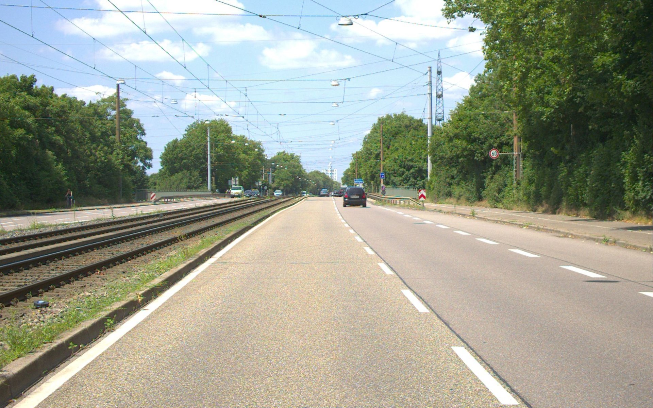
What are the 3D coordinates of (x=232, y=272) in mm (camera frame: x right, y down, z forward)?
(-1575, 1247, 20009)

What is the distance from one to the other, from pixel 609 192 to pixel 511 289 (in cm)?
3225

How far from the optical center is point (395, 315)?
13.7 metres

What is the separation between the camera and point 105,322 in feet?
38.4

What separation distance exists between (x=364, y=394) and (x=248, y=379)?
1082 millimetres

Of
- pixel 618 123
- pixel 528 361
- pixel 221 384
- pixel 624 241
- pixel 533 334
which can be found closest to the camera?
pixel 221 384

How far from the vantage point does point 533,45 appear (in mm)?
53928

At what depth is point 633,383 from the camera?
912 cm

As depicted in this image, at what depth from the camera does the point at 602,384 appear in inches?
358

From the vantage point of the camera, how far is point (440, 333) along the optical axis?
12.0 meters

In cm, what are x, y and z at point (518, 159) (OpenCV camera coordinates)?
(1221, -250, 7339)

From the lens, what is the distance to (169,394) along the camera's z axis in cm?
850

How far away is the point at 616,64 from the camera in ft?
133

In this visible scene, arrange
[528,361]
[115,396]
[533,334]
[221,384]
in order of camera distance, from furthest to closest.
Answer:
[533,334], [528,361], [221,384], [115,396]

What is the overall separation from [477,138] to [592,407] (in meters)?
72.0

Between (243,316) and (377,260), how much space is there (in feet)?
33.5

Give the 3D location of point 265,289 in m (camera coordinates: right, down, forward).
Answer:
(-0.87, 1.30, 17.17)

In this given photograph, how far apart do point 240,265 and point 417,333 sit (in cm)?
1009

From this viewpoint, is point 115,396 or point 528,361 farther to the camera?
point 528,361

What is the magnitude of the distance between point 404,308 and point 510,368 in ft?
15.4

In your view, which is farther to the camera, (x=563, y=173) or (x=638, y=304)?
(x=563, y=173)

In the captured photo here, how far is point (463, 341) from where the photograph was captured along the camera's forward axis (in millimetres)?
11462

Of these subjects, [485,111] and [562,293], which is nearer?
[562,293]
